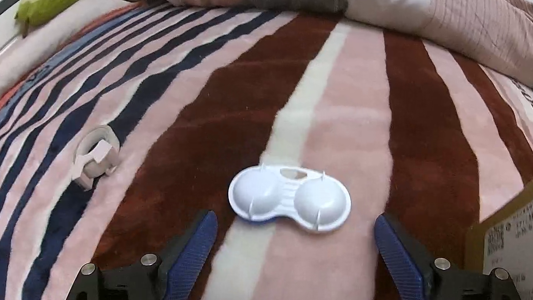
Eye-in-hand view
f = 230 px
From the camera, how far is the pale pink tape dispenser in centimetres?
11.9 centimetres
wondering how long the white double-domed plastic case is
Give it in centimetres.
6.3 centimetres
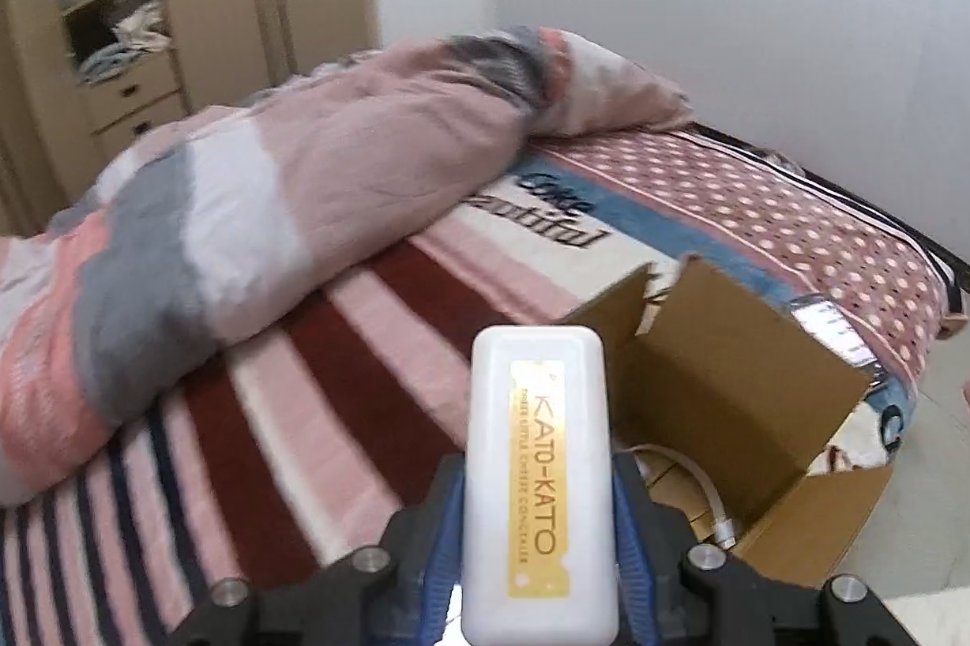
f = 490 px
From the camera, how far is the open cardboard box in centimetres?
30.4 centimetres
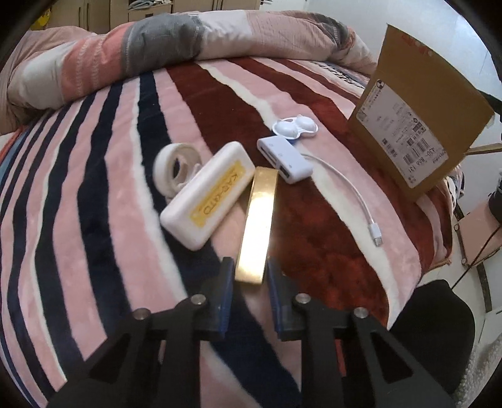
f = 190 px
From the camera, how far is the yellow label in centimetres?
12.6 centimetres
